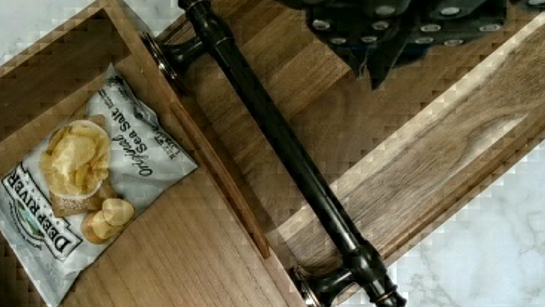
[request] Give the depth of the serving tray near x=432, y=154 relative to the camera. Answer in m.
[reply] It's 0.420 m away.
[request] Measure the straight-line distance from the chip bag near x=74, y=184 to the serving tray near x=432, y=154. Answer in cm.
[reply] roughly 31.8 cm
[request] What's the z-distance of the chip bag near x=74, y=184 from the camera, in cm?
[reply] 39.4 cm or so.
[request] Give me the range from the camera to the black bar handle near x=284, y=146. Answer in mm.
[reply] 366 mm, roughly.
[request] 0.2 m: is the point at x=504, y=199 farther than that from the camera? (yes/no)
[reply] yes
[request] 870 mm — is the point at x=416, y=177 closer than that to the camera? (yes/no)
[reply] yes
